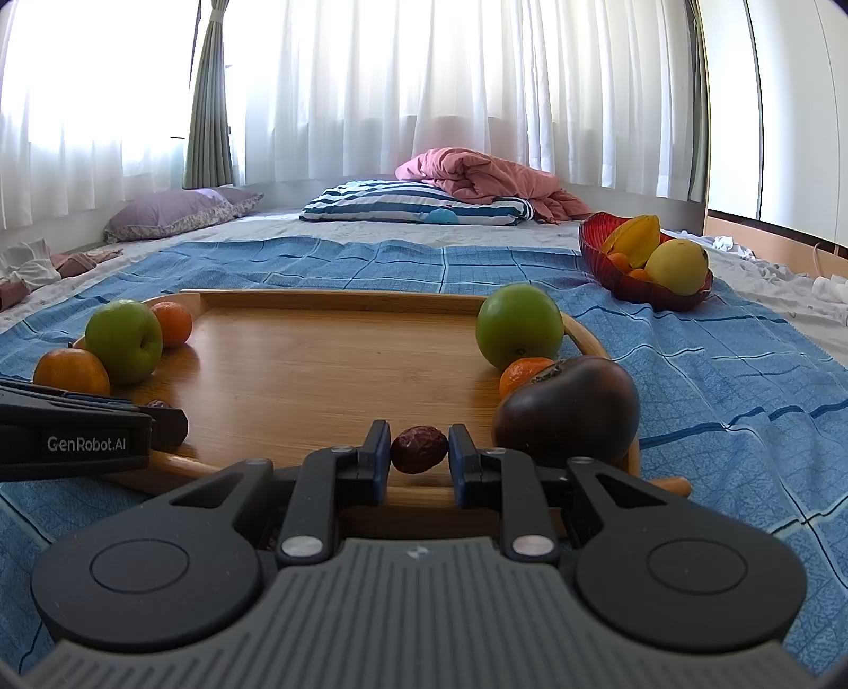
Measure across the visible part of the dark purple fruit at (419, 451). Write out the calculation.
Real size ≈ 1.6 cm
Endpoints: (407, 429), (429, 468)
Apparent size = √((429 - 407)² + (468 - 429)²) = 45 px
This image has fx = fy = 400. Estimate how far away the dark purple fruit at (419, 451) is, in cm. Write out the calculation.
Depth = focal length · real size / apparent size = 400 · 1.6 / 45 = 14.2 cm
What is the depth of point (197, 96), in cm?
131.4
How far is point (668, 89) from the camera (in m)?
1.307
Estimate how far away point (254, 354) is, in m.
0.277
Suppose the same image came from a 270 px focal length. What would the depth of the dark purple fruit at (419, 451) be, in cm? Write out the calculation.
Depth = focal length · real size / apparent size = 270 · 1.6 / 45 = 9.6 cm
